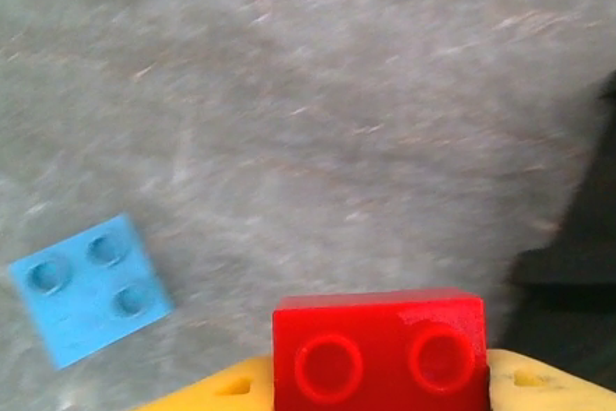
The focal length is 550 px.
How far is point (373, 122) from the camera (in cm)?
20.5
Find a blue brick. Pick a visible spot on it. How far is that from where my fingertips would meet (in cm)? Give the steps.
Where the fingertips would meet: pixel (391, 385), depth ≈ 9.4 cm
Blue brick: pixel (91, 288), depth ≈ 15.3 cm
Ahead = object depth - fingertip depth = 15.3 - 9.4 = 5.9 cm
Right of the fingertips ≈ -8.3 cm
Down from the fingertips ≈ -0.5 cm
Straight-line distance = √(ahead² + right² + down²) = √(5.9² + (-8.3)² + (-0.5)²) = 10.2 cm
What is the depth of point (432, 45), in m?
0.217
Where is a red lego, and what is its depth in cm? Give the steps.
Pixel: (383, 407)
Opposite edges: (274, 405), (487, 402)
Size in the image = √((487 - 274)² + (405 - 402)²) = 213 px
Physical size ≈ 2.9 cm
Depth = focal length × physical size / size in the image = 550 × 2.9 / 213 = 7.5 cm
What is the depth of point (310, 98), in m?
0.200
